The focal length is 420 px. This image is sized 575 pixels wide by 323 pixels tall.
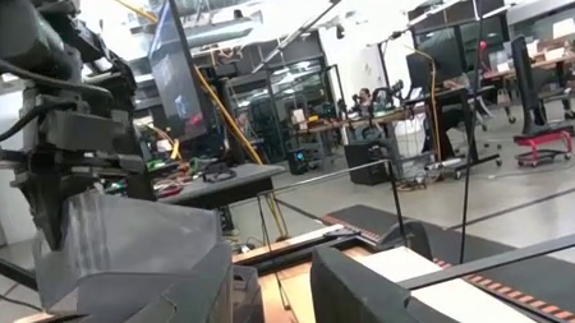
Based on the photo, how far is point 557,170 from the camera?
401.7 cm

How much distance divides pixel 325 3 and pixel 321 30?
30.0cm

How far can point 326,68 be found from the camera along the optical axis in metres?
5.08

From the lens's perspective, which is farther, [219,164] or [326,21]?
[326,21]

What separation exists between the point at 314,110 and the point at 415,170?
1464 mm

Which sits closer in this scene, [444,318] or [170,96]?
[444,318]

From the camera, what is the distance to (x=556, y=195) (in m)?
3.40

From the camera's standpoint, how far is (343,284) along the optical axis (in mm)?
83

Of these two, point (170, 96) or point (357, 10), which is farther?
point (357, 10)

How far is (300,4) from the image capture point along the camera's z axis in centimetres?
507.1

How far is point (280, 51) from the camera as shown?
16.654 feet

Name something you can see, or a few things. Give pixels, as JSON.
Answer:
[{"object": "smoky grey basket", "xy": [132, 268]}]

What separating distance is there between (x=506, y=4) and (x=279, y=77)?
267.8 cm

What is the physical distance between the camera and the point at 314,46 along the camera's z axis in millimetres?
5222

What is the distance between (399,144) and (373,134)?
350mm

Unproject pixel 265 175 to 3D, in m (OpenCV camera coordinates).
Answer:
(-0.065, 0.040, 1.160)

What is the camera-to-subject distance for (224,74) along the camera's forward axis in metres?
1.56

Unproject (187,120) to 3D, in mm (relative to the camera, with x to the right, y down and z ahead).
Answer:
(-312, -126, 1267)
